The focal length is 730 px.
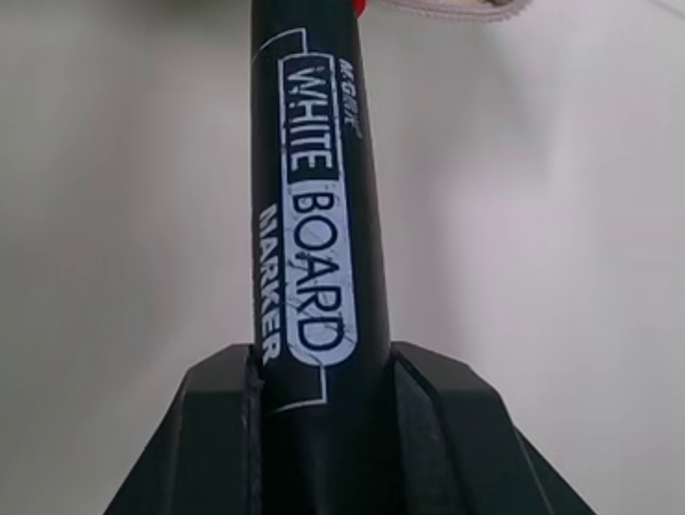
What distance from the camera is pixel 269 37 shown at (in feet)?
0.372

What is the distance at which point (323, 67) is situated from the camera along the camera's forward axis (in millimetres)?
109

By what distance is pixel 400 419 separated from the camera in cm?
8.5

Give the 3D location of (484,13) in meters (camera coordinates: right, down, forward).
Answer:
(0.031, -0.055, 0.173)

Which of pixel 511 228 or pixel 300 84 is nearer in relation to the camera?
pixel 300 84

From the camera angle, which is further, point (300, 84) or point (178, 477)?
point (300, 84)

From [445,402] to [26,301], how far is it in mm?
122

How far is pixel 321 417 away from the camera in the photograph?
8.2 centimetres

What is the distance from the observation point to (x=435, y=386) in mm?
79

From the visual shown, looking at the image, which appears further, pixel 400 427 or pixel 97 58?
pixel 97 58

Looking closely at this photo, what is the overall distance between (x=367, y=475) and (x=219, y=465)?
0.067ft

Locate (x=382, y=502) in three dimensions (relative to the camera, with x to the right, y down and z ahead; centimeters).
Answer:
(0.4, 2.7, 7.9)

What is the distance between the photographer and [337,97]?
10.7 cm

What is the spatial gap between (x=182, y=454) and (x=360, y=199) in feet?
0.147

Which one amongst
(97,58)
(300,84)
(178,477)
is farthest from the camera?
(97,58)

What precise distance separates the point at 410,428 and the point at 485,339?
11.2 cm

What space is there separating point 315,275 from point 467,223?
0.397 ft

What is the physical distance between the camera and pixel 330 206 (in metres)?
0.096

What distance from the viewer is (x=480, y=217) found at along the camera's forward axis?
20.8 cm

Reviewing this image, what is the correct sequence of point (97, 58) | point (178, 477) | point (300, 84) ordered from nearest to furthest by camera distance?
1. point (178, 477)
2. point (300, 84)
3. point (97, 58)

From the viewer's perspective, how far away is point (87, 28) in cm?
20.2

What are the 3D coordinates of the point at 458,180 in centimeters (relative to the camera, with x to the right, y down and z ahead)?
(3.2, -2.1, 21.1)

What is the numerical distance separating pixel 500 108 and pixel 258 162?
143 mm
